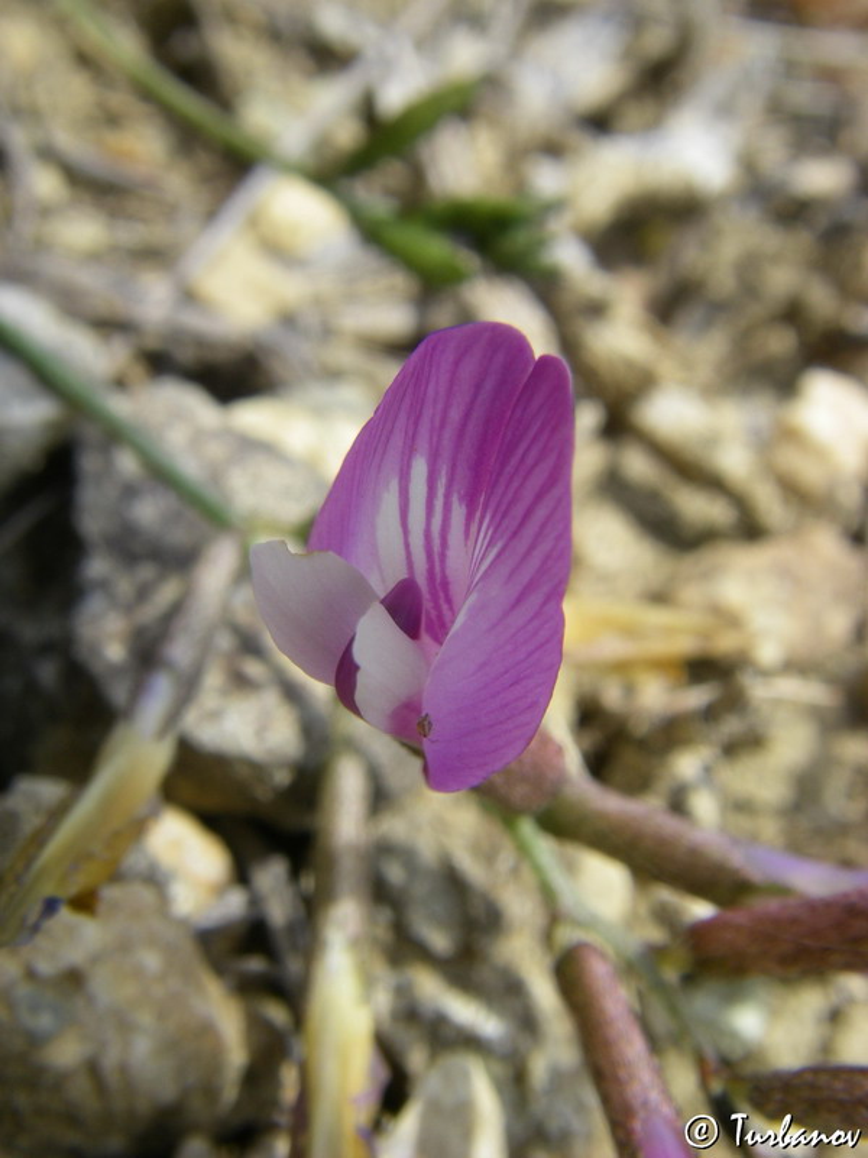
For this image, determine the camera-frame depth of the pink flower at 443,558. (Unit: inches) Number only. 2.4
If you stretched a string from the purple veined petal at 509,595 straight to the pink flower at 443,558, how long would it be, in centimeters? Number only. 0.6
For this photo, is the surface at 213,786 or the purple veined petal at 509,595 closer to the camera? purple veined petal at 509,595
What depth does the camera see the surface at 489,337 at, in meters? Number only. 0.058
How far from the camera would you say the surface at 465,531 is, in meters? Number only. 0.060
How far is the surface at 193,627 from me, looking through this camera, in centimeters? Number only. 8.0
